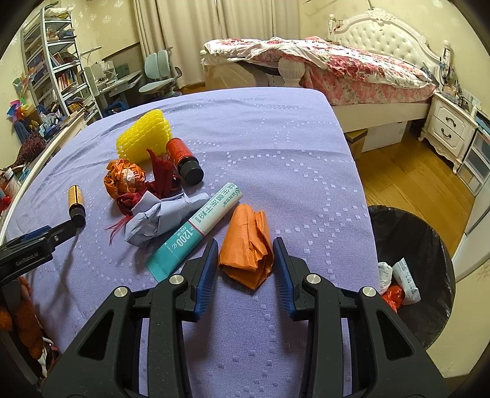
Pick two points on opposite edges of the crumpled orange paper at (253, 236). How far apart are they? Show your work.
True size ≈ 4.9 cm
Endpoints: (238, 282), (263, 210)
Size in pixels = sqrt((263 - 238)^2 + (282 - 210)^2) = 76 px
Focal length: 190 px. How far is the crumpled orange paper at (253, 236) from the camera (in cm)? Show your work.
Depth = focal length * true size / size in pixels = 190 * 4.9 / 76 = 12.3 cm
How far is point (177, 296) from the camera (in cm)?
6.8
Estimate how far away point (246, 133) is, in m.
0.226
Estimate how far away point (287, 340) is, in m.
0.081
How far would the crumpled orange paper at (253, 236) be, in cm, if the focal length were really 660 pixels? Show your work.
Depth = focal length * true size / size in pixels = 660 * 4.9 / 76 = 42.6 cm
